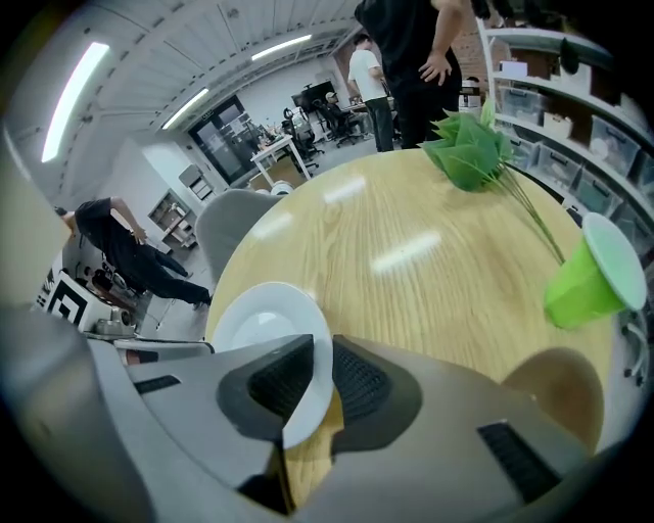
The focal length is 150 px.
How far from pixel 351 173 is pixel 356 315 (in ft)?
0.99

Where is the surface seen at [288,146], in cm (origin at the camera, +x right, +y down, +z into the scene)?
(-59.8, -186.6, 218.0)

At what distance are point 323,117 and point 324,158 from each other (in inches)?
86.67

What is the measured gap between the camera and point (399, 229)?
0.17 meters

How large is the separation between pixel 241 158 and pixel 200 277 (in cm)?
412.7

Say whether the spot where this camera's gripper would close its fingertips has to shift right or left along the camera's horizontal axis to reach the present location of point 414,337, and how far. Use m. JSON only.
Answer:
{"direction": "right", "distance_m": 0.079}

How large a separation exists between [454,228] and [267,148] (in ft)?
7.92

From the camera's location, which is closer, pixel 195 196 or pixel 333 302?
pixel 333 302

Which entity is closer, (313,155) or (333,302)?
(333,302)

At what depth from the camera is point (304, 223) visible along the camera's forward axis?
0.26m

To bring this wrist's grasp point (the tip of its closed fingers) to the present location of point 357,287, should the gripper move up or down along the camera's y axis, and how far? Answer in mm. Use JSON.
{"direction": "up", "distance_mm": 24}

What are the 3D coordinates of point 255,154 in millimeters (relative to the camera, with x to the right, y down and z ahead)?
(-975, -1484, 1831)

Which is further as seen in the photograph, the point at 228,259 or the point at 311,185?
the point at 228,259

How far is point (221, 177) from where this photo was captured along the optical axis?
414.4cm

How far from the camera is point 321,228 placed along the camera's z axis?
0.766 ft

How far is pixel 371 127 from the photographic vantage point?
2617 mm

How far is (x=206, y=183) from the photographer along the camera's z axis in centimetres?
248.8

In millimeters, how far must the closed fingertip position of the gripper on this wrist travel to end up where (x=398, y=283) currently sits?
89

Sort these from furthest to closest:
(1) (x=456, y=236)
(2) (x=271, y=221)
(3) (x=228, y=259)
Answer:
(3) (x=228, y=259), (2) (x=271, y=221), (1) (x=456, y=236)

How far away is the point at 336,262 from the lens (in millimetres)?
184

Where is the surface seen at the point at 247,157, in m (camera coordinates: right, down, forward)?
(-2.457, -3.245, 4.095)

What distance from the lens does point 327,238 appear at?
0.21 m

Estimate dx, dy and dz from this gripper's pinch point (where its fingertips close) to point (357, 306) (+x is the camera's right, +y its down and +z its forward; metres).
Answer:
(0.038, -0.008, 0.036)

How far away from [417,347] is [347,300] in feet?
0.25

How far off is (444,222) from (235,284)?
31.7 centimetres

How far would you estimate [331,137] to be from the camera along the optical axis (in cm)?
384.2

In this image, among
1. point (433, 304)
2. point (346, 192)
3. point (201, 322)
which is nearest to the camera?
point (433, 304)
